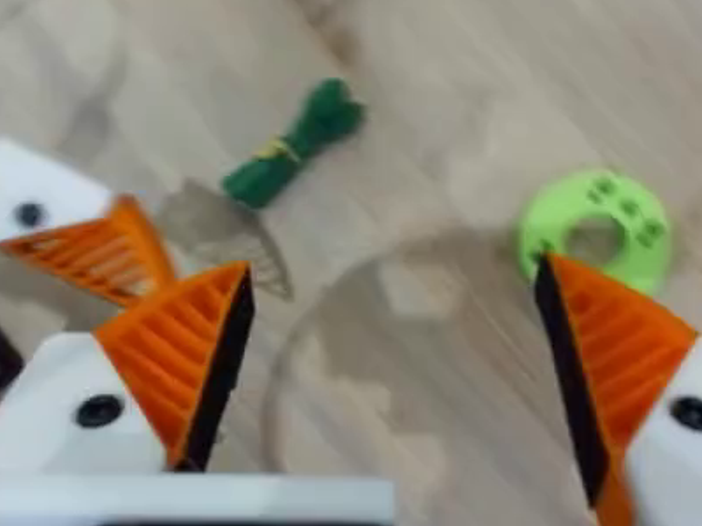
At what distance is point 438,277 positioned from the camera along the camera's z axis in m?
0.411

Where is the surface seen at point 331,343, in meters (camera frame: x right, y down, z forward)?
(-0.012, 0.053, 0.422)

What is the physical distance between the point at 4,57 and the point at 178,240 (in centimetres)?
17.3

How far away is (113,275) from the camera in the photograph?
0.264 metres

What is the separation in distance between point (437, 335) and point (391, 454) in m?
0.084

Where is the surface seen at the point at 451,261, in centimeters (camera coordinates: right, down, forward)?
(6.4, -0.1, 40.9)

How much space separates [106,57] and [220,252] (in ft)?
0.498

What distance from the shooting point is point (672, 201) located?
0.389m

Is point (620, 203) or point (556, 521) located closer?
point (620, 203)

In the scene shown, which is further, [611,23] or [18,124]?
[18,124]

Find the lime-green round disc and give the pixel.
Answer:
(599, 234)

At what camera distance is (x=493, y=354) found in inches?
16.07

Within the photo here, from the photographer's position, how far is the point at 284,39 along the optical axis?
418 mm

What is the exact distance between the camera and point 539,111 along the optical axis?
398 mm

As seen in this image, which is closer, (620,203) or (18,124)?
(620,203)

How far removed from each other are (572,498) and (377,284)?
0.601 feet

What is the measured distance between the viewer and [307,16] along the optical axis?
415mm

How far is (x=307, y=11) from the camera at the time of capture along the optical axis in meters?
0.415
